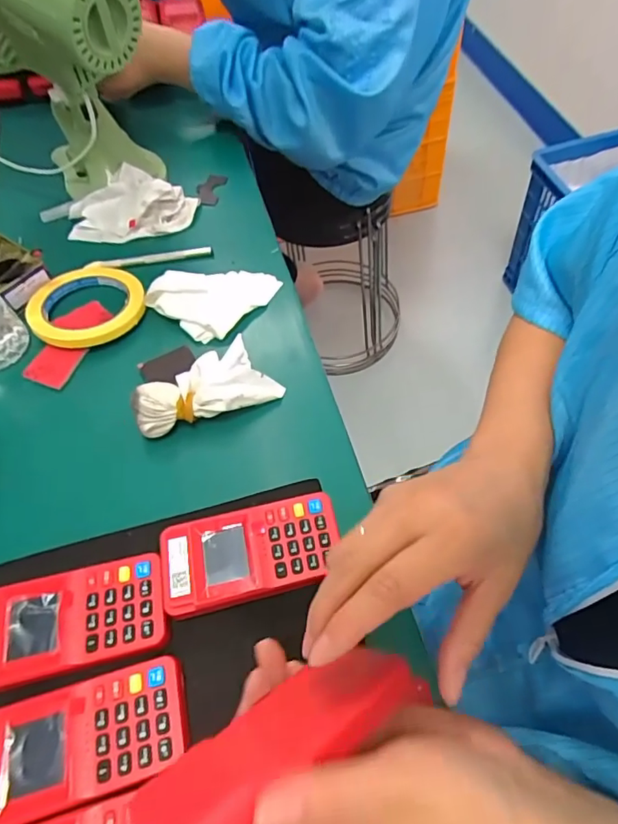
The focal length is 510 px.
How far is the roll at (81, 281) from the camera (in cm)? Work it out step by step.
Edge pixels: (28, 326), (144, 288)
True size ~ 11.4 cm
Apparent size = sqrt((144 - 28)**2 + (326 - 288)**2) = 122 px
Depth = focal length * true size / apparent size = 510 * 11.4 / 122 = 47.7 cm
